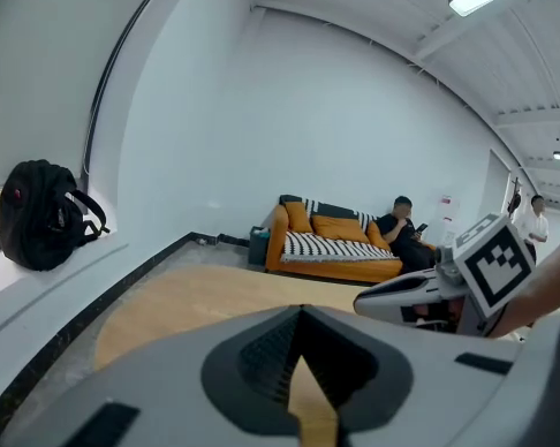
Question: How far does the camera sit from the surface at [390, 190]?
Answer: about 172.6 cm

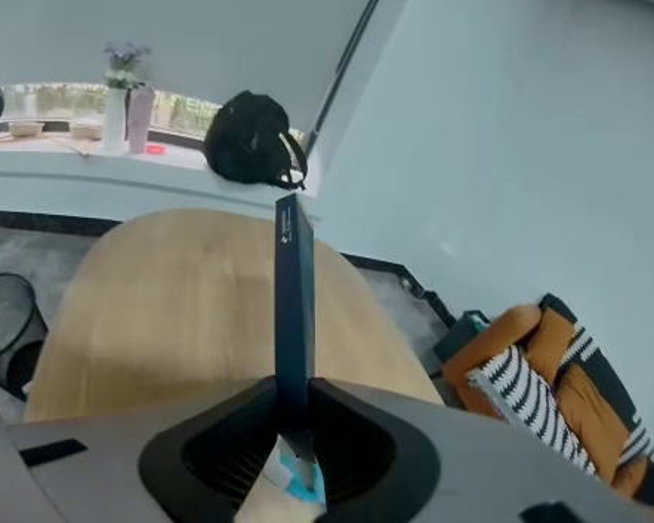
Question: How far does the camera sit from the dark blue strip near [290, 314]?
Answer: about 11.6 cm

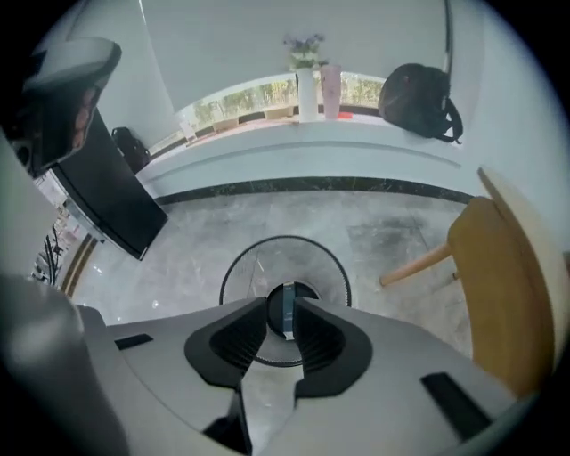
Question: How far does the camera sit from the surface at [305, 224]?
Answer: about 64.0 cm

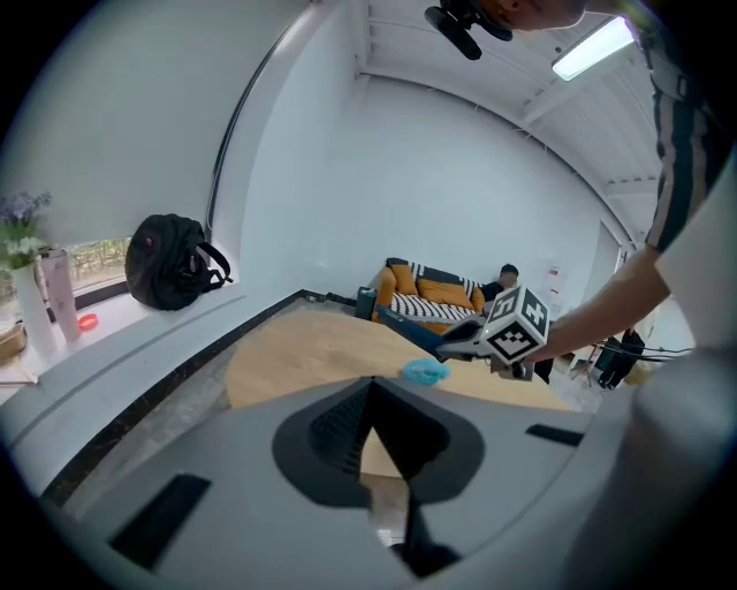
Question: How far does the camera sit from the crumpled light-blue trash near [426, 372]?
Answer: about 39.6 cm

